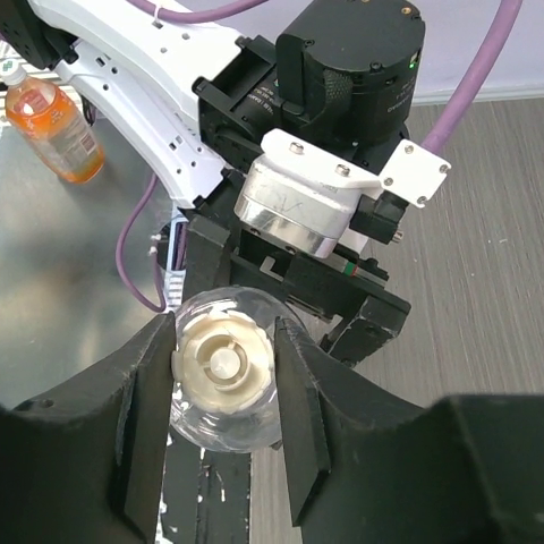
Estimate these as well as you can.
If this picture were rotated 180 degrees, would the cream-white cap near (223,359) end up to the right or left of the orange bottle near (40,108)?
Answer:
Left.
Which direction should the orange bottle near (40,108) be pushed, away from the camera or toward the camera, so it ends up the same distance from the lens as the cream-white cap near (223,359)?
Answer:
Toward the camera.
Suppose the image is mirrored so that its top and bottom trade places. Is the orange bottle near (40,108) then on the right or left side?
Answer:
Left.
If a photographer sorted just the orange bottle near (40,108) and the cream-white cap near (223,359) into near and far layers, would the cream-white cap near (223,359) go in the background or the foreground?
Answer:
The foreground.
